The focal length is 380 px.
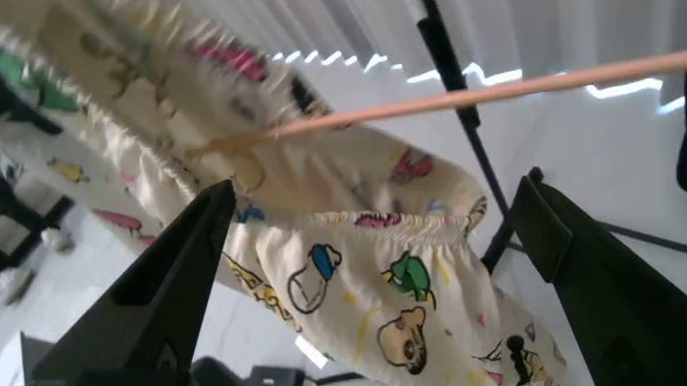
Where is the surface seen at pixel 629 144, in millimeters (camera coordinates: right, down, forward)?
(814, -137, 1067)

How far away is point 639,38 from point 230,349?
1.635 metres

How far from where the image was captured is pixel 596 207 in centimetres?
103.7

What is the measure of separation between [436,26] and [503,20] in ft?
2.458

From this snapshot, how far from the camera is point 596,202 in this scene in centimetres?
104.0

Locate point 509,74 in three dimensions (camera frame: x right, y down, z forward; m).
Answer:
(0.625, -0.444, 1.419)

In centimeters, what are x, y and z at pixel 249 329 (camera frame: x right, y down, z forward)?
(-34.7, 50.5, 140.1)

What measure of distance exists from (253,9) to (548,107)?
1.664 metres

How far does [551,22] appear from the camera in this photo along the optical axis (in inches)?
46.03

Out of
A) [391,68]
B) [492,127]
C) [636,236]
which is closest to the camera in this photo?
[636,236]

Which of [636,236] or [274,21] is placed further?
[274,21]

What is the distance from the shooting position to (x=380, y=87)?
176.4 cm

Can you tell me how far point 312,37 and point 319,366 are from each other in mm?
1640

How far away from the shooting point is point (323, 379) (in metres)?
1.164

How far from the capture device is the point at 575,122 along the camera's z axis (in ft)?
3.867

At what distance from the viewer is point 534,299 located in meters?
1.008

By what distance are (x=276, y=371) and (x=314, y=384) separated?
0.457 ft

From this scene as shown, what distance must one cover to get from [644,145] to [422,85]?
839mm

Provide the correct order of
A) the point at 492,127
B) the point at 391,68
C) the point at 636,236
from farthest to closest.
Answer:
the point at 391,68
the point at 492,127
the point at 636,236

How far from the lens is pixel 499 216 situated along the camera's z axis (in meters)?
1.151

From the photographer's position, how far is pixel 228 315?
4.873 ft

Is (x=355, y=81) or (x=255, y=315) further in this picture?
(x=355, y=81)

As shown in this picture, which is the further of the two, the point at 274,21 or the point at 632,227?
the point at 274,21
